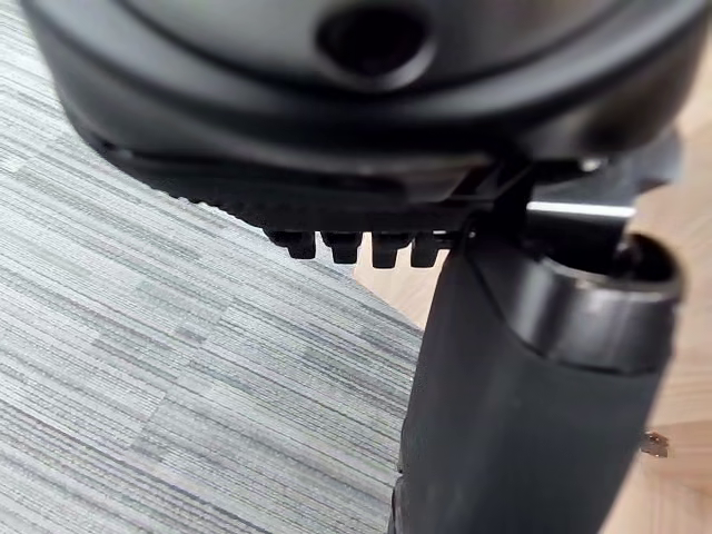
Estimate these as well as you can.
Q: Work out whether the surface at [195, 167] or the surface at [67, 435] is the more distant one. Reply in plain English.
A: My answer is the surface at [67, 435].
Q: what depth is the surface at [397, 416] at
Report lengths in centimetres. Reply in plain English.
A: 53.3 centimeters.
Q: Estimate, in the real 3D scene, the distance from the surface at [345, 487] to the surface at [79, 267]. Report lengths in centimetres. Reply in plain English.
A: roughly 52.2 centimeters
